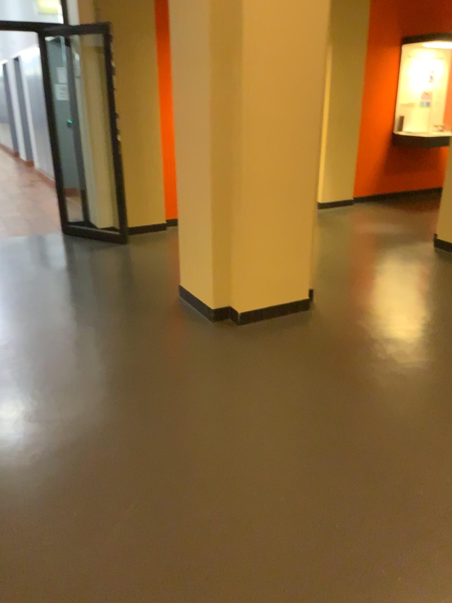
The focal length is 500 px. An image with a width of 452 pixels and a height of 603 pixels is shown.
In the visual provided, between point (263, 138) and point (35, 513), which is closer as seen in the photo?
point (35, 513)

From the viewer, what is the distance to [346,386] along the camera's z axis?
8.55 ft

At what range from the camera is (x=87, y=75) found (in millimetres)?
4676

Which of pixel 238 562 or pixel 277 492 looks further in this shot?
pixel 277 492

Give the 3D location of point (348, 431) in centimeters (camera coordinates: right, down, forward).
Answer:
(55, 61, 226)

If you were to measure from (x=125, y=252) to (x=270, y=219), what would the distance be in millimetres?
2147

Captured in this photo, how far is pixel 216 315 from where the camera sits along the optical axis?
3.40m

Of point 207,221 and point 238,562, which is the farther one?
point 207,221

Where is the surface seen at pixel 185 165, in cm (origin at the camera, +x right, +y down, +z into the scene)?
(-25, -84, 324)

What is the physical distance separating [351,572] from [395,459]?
62 centimetres

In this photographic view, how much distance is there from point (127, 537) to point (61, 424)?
0.76 meters

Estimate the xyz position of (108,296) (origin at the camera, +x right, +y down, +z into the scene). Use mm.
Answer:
(-875, 14, 3777)

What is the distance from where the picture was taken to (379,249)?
4965 millimetres

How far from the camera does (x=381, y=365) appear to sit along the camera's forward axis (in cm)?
281

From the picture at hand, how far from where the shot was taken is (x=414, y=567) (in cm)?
160

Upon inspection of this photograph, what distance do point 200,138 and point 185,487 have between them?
2.02 m

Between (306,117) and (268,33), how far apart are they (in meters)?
0.52

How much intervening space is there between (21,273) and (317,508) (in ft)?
11.0

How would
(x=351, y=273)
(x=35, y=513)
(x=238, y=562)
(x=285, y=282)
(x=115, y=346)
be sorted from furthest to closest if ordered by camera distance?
1. (x=351, y=273)
2. (x=285, y=282)
3. (x=115, y=346)
4. (x=35, y=513)
5. (x=238, y=562)

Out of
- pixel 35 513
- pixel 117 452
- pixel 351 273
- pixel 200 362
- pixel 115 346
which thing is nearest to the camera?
pixel 35 513

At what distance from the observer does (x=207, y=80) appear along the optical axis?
288 centimetres

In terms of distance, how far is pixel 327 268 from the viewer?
14.4 ft

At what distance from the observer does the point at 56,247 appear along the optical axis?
4.98m
